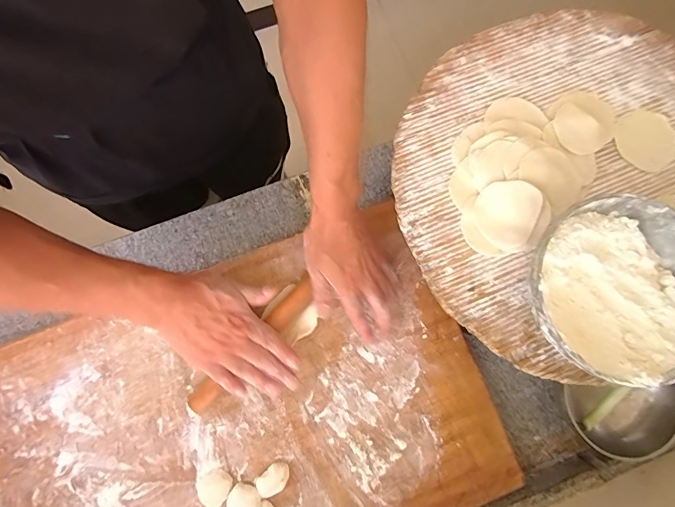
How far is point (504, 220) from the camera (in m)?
0.438
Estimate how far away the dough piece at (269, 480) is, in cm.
48.9
